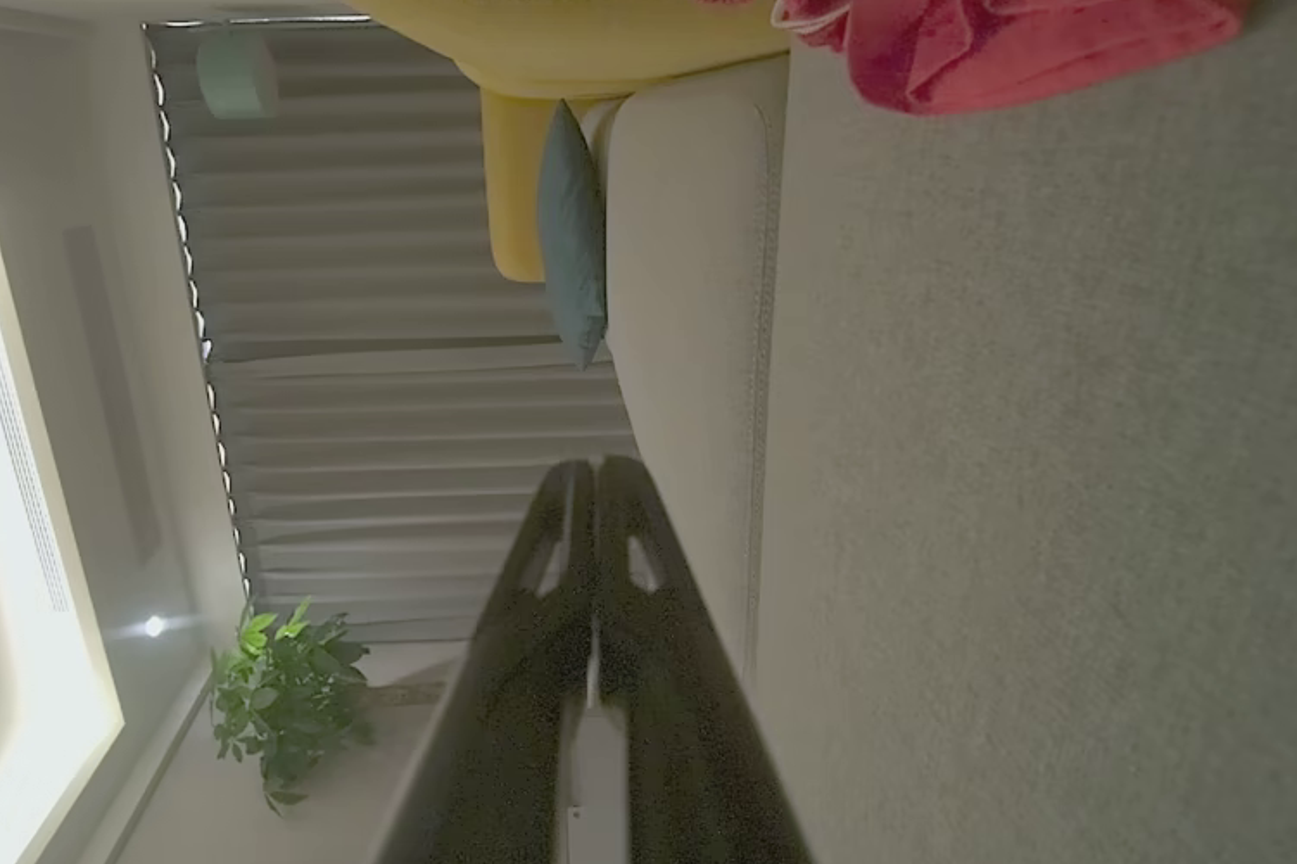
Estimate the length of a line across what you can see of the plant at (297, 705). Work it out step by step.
Physical size ≈ 61.1 cm
Edges: (211, 711), (359, 701)
Size in pixels = √((359 − 211)² + (711 − 701)²) = 148 px
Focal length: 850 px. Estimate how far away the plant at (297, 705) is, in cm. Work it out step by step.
Depth = focal length × physical size / size in pixels = 850 × 61.1 / 148 = 350.9 cm
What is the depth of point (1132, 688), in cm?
16.8
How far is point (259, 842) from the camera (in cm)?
325.6
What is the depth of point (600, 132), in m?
1.847
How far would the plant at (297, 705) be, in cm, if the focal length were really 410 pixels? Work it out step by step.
Depth = focal length × physical size / size in pixels = 410 × 61.1 / 148 = 169.3 cm
